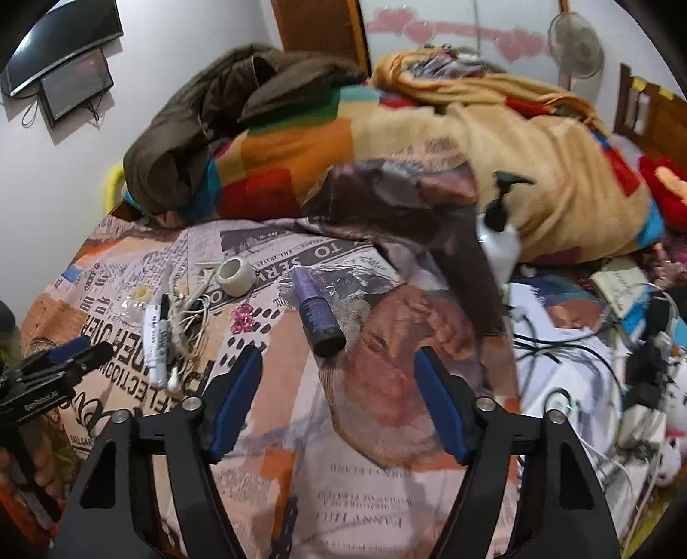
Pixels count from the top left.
How far back from the lens is the tape roll? Write "N/A" for anything that's not in the picture. Answer: Approximately 24.1cm.
What's the depth of the white pump bottle in this frame? Write "N/A" for anything that's not in the picture. Answer: Approximately 21.4cm.
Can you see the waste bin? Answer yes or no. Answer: No.
